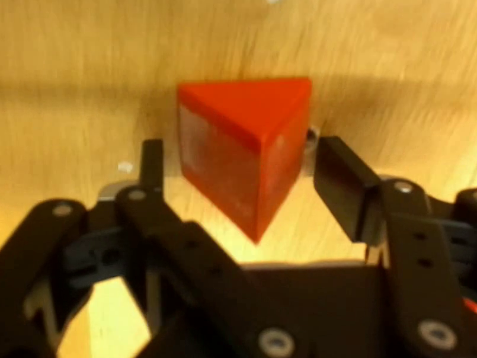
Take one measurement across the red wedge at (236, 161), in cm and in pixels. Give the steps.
Real span: about 4.3 cm
Endpoints: (181, 164), (303, 159)
Span in pixels = sqrt((303 - 181)^2 + (164 - 159)^2) = 122 px
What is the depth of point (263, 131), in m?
0.127
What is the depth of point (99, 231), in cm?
11.0
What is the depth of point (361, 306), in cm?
8.1
